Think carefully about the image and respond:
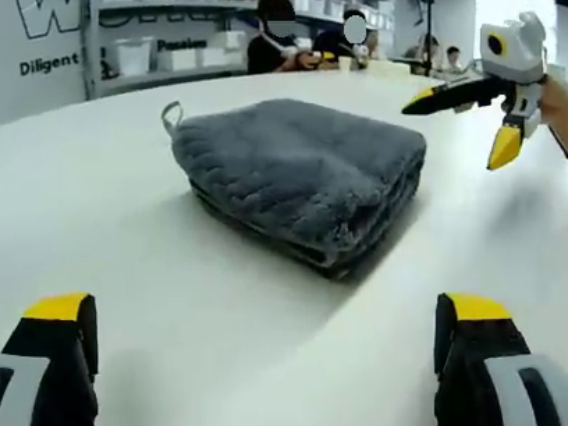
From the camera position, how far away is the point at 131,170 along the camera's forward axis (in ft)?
1.046

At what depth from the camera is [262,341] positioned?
0.149 metres

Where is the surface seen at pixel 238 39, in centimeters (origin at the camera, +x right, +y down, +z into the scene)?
(-37.8, -147.9, 220.6)

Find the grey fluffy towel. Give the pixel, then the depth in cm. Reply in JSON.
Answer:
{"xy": [301, 177], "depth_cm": 18.3}

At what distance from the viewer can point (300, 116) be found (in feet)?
0.878

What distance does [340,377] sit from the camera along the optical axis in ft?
0.428

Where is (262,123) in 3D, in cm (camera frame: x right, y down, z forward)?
(-1.9, -8.0, 25.7)

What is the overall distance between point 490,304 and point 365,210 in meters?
0.100

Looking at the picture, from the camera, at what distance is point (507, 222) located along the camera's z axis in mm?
243

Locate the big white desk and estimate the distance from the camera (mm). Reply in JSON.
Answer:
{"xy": [231, 377], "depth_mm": 128}

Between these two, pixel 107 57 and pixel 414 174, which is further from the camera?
pixel 107 57

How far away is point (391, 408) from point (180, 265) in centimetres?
15.9

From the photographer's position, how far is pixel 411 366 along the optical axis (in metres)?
0.132

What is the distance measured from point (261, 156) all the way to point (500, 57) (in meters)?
0.284

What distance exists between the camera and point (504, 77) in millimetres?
240

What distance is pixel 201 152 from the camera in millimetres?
216

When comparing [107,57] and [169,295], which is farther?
[107,57]

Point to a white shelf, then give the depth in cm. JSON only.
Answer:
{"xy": [177, 2], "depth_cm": 162.9}

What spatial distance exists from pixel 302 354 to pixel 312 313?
29 millimetres

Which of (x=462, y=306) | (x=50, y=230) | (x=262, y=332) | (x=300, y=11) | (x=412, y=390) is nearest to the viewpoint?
(x=462, y=306)
